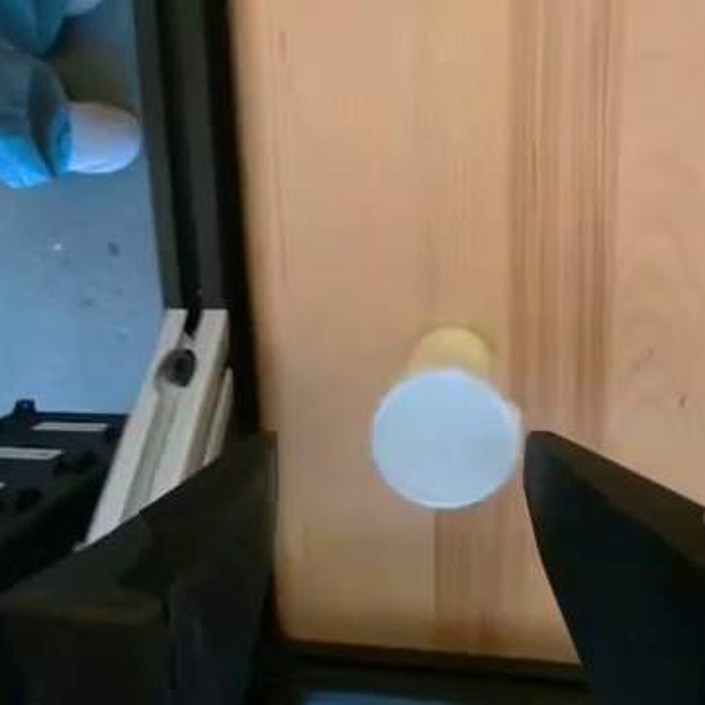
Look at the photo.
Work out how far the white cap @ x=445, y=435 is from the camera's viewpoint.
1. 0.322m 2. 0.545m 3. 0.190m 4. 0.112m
4
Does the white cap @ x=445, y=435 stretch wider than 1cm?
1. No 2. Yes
2
